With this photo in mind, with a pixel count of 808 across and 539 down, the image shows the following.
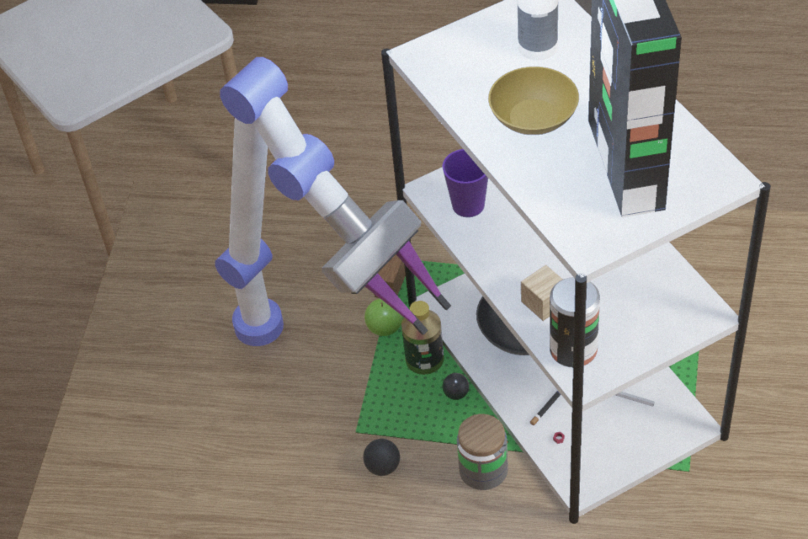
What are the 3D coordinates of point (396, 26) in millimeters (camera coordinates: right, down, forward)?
(-19, -631, 3941)

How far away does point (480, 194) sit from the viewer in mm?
2223

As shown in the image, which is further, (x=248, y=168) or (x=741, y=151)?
(x=741, y=151)

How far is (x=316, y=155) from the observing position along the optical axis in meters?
2.042

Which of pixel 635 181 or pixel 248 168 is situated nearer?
pixel 635 181

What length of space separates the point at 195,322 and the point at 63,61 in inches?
37.81

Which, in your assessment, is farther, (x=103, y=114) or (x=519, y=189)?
(x=103, y=114)

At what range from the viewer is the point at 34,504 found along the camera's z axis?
2334 mm

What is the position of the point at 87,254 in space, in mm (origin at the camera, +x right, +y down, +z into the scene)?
(-730, -34, 3505)

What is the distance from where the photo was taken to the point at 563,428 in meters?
2.335

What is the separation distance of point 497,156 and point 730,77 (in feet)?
6.321

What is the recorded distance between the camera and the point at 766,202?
1907 millimetres

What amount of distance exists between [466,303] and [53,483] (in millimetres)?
720

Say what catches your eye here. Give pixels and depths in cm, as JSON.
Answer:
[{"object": "can", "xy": [565, 322], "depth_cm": 199.4}]

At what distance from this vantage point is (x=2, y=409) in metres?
3.238

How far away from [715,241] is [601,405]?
1.334 feet

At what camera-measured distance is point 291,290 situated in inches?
101.34

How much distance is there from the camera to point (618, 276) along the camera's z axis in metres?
2.168
